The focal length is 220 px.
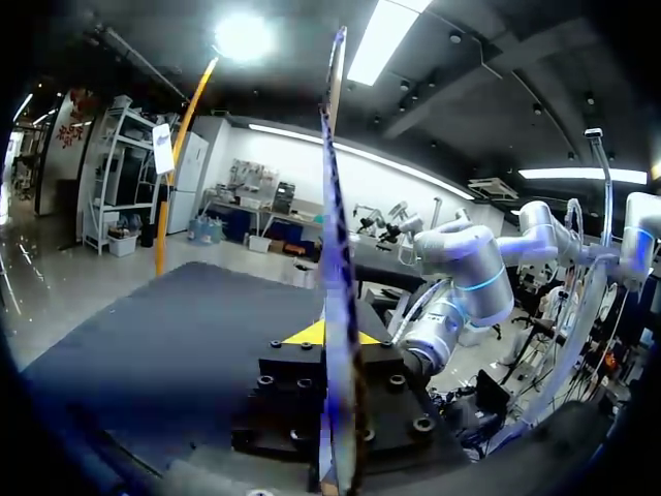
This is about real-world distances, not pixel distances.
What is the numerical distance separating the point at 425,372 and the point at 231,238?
14.989ft

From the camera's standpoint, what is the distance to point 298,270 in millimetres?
2362

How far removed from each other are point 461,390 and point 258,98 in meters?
5.622

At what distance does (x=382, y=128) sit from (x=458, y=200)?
3071mm

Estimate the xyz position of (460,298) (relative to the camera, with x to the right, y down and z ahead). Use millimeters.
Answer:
(235, 102, 343)

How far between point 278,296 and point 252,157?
476.8cm

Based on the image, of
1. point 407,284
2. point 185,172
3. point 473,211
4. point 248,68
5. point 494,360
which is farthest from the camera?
point 473,211

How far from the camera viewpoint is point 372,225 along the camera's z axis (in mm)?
2290

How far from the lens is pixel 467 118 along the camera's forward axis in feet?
9.026

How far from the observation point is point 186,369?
9.45 inches

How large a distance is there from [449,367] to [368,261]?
1.310 meters

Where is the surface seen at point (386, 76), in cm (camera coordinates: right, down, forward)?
(82.3, -250.6, 252.9)

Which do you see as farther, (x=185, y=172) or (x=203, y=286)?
(x=185, y=172)

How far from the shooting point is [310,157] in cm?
472.6

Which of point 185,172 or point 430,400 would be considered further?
point 185,172

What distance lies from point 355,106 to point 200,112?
11.721 feet

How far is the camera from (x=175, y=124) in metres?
2.590

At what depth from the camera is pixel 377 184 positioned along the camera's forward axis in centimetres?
500.5

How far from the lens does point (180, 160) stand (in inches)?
115.92

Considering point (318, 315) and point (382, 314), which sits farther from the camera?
point (382, 314)

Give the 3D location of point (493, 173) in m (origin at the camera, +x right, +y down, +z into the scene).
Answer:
(3.854, -1.667, 3.996)

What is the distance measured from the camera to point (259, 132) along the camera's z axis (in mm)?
4511

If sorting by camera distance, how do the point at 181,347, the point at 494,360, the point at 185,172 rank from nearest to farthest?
the point at 181,347
the point at 494,360
the point at 185,172
